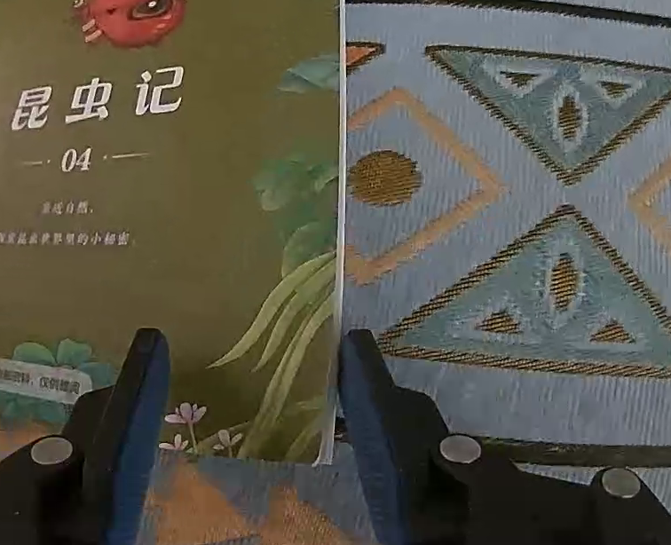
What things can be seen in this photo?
A book, a patterned cloth and two gripper fingers.

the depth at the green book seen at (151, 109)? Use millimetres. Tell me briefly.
The camera is separated from the green book seen at (151, 109) by 148mm.

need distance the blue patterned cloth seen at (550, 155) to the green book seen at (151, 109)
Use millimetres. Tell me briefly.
The blue patterned cloth seen at (550, 155) and the green book seen at (151, 109) are 113mm apart.

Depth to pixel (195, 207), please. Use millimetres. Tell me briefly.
From the lens, pixel (195, 207) is about 137mm away.

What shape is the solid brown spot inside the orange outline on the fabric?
The brown spot is round, roughly an oval.

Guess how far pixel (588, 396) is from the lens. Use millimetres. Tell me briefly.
Pixel (588, 396) has a depth from the camera of 121mm.

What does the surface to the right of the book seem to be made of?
It seems to be made of woven fabric.

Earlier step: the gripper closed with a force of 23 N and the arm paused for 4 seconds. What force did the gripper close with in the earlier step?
The gripper closed with a force of 23 N.

